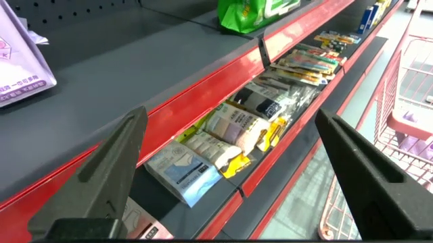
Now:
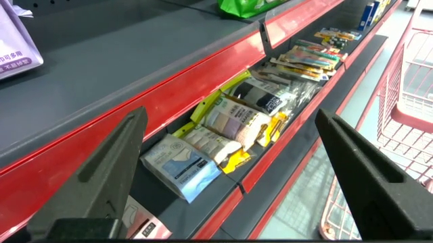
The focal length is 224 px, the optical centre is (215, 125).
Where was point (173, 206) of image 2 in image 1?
[175, 210]
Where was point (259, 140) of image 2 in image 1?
[259, 145]
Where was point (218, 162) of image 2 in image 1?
[218, 167]
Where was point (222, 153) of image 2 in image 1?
[222, 158]
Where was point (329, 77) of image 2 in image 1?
[328, 81]
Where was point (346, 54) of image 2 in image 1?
[345, 58]
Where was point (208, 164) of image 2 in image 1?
[209, 169]
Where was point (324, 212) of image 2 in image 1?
[323, 214]
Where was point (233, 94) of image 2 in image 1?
[233, 99]
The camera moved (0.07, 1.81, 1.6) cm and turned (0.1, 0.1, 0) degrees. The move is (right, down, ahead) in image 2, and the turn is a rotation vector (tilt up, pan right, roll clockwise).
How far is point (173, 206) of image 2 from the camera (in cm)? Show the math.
Match in image 1: (175, 210)
Lens distortion: small
Without the rotation = (175, 210) rotated by (-0.1, -0.1, 0) degrees = (175, 210)
Shift in y = 210 - 206 = 4 px, too small to triangulate
Depth by eye ≈ 56.8 cm
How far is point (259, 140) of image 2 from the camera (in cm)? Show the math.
Match in image 1: (259, 145)
Lens distortion: small
Without the rotation = (259, 145) rotated by (-0.1, -0.1, 0) degrees = (259, 145)
Shift in y = 145 - 140 = 5 px, too small to triangulate
Depth by eye ≈ 70.0 cm
